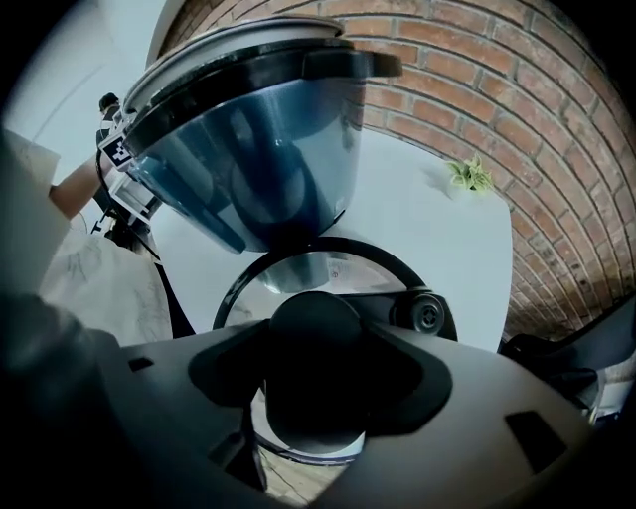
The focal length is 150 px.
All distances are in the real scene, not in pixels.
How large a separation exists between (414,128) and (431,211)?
0.241 metres

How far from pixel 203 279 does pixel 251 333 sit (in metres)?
0.200

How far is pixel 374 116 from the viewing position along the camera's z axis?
1.008 feet

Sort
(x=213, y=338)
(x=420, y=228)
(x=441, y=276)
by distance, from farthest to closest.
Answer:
1. (x=420, y=228)
2. (x=441, y=276)
3. (x=213, y=338)

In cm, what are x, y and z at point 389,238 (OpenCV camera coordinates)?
(10.0, -1.8, 20.5)

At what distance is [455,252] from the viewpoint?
184 mm

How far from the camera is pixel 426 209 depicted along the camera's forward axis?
220mm

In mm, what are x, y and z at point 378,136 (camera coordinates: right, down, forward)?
(155, -300, 327)

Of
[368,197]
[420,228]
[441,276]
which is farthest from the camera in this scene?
[368,197]

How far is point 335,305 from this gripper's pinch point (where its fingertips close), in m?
0.026

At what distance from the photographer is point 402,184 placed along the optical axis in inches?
9.72

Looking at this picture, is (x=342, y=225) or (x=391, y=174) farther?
(x=391, y=174)

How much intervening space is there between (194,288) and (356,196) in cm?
31.6

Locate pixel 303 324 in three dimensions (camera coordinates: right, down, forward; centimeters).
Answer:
(-1.0, 4.8, 9.2)

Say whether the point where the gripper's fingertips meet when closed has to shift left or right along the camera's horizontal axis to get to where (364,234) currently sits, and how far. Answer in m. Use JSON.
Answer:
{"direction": "right", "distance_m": 0.071}

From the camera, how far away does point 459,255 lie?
0.181m

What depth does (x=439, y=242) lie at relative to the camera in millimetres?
194

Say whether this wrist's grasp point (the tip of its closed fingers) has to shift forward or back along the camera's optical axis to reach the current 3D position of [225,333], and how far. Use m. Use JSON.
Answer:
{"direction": "back", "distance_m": 0.034}

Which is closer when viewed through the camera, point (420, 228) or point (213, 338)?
point (213, 338)

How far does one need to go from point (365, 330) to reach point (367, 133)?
1.480 feet

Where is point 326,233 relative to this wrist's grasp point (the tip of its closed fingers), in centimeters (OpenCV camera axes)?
(1.7, -7.8, 10.7)

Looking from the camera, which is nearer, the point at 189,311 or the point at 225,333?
the point at 225,333

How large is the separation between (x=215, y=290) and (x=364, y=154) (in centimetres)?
38.8

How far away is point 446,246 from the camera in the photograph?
190 millimetres

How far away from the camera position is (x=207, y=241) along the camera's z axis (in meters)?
0.242

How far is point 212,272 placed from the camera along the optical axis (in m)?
0.215

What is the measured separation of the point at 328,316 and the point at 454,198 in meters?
0.312
